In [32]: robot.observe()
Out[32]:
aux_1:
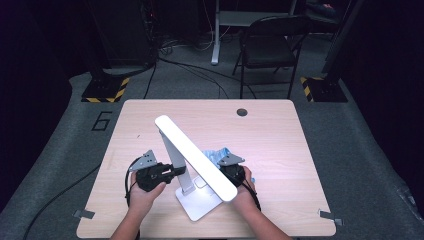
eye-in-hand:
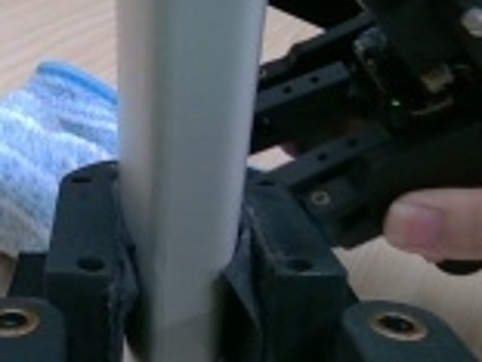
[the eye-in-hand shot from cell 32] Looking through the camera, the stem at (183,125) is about 7 centimeters away.
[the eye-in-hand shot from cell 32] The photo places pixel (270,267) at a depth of 8 centimeters.
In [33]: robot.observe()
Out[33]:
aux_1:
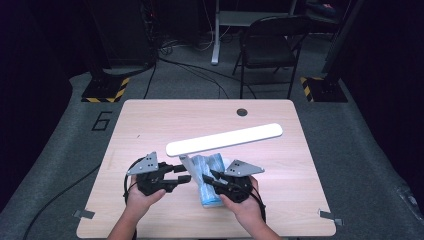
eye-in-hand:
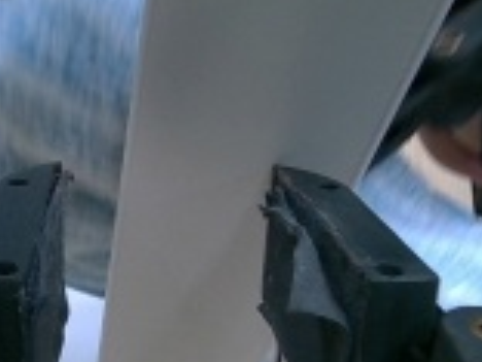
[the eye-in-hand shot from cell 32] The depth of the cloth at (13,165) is 20 centimeters.
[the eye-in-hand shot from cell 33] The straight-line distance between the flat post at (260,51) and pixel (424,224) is 9 centimeters.
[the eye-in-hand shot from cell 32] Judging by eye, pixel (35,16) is 43 centimeters from the camera.
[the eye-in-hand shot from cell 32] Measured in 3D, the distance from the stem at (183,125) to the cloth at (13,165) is 14 centimeters.
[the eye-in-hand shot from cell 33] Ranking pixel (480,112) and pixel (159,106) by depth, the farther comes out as pixel (480,112).
